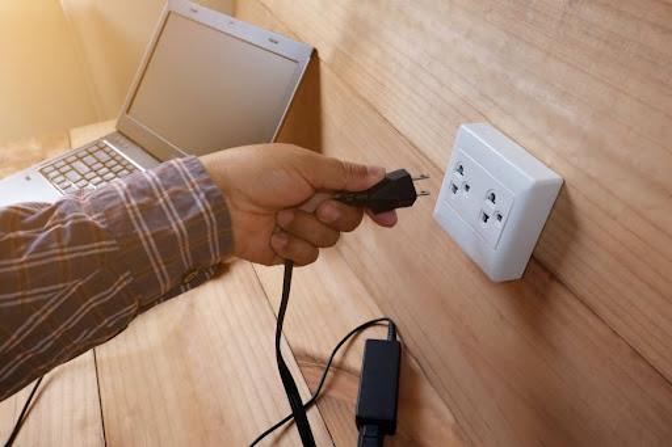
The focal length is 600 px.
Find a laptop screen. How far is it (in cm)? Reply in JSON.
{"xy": [211, 88], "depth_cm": 102.5}
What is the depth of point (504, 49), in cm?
57.3
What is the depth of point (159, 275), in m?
0.71
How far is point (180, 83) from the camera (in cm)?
107.7
